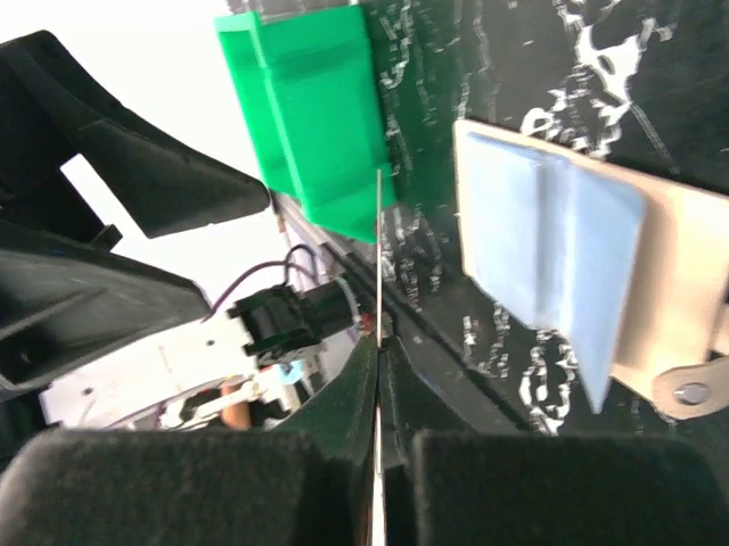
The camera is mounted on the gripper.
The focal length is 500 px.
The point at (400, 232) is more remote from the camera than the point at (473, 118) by 15.2 centimetres.
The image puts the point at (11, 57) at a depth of 20.8 centimetres.
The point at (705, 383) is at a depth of 16.0 centimetres.
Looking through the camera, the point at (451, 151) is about 30.4 centimetres away.
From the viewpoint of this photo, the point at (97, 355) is 18.4 centimetres away.
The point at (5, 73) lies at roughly 21.0 centimetres from the camera.
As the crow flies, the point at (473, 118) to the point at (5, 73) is 21.8 centimetres.
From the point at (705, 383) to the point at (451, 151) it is 19.3 centimetres.
